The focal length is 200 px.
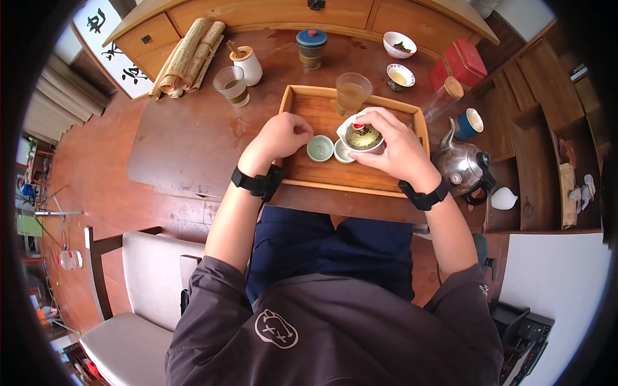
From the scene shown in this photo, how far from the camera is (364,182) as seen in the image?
0.437 m

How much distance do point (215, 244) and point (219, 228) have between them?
32mm

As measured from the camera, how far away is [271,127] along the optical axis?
1.031ft

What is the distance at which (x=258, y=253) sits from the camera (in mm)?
501

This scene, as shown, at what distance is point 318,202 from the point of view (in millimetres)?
445

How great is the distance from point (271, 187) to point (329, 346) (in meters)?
0.286

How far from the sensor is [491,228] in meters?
1.210

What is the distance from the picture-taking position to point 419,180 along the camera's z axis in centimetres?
28.1

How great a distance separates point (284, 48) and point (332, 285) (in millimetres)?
674

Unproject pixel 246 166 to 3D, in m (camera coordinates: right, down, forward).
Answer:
(-0.107, -0.051, 0.294)

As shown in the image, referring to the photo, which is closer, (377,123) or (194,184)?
(377,123)

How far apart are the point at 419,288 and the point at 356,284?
0.972 meters

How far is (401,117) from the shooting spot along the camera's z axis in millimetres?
465

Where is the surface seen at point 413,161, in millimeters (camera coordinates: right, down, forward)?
(152, -58, 273)

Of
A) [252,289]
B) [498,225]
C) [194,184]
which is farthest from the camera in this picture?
[498,225]

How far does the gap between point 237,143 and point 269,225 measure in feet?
0.768

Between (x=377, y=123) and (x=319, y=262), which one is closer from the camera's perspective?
(x=377, y=123)

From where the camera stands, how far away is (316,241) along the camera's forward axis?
489 mm

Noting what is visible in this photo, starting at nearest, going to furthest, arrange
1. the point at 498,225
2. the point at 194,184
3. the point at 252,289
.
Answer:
the point at 194,184
the point at 252,289
the point at 498,225

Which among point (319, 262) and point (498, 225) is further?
point (498, 225)

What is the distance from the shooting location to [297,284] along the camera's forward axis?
390 mm

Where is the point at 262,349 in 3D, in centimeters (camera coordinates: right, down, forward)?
(-7.1, 20.3, 20.3)

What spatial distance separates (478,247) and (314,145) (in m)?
1.210
